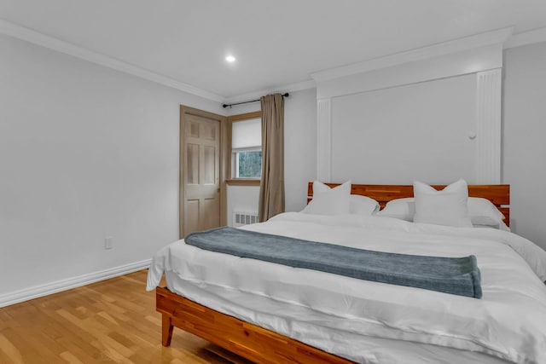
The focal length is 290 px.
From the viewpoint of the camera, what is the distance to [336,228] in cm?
255

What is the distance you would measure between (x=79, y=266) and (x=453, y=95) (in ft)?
14.3

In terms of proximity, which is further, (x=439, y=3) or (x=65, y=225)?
(x=65, y=225)

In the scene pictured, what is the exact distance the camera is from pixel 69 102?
9.92 feet

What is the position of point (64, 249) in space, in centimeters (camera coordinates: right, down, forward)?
(-215, 69, 300)

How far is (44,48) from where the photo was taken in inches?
112

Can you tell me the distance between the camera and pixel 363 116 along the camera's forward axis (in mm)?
3607

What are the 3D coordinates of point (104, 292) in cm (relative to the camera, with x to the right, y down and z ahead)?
(-168, 110, 290)

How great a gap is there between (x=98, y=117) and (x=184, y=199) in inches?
61.6

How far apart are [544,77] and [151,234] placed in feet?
15.2

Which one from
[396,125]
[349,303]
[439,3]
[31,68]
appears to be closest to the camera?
[349,303]

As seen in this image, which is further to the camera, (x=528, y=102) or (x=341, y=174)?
(x=341, y=174)

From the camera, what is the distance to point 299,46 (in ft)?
10.1

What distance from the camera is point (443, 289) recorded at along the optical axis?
1.13m

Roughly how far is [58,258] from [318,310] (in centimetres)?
289

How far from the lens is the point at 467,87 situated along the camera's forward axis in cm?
300

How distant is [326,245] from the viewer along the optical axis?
1.84 m

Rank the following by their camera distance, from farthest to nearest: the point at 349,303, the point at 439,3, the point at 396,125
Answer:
1. the point at 396,125
2. the point at 439,3
3. the point at 349,303

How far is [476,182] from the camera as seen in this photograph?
2936 mm

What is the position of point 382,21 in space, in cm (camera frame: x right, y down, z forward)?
(97, -143, 259)

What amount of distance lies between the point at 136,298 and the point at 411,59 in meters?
3.79

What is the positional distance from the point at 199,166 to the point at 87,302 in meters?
2.39

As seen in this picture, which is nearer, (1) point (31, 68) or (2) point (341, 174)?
(1) point (31, 68)
